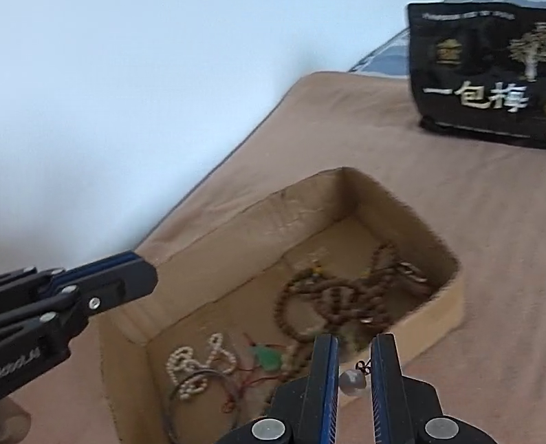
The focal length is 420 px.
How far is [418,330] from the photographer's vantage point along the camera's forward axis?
0.253 metres

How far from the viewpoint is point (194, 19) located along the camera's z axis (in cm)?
49.9

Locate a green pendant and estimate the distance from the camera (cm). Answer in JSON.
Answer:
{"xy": [268, 358], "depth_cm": 31.9}

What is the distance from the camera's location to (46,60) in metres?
0.385

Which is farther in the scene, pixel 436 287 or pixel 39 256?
pixel 39 256

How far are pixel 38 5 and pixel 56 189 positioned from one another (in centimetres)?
20.3

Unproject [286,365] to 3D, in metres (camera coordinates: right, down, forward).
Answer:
(0.008, 0.108, 0.309)

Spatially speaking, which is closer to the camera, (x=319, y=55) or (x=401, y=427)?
(x=401, y=427)

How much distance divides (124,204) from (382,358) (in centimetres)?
45.7

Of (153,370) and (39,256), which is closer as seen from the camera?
(153,370)

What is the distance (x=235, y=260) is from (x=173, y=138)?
22.5cm

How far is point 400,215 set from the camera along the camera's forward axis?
1.029 feet

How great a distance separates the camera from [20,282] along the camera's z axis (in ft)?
0.641

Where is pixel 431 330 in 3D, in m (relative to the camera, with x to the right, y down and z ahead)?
(0.105, 0.073, 0.263)

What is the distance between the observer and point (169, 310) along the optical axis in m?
0.378

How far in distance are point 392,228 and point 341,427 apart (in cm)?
16.3

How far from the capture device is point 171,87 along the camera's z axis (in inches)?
20.01

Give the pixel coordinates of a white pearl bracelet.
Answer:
(194, 365)

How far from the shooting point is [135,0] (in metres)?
0.435
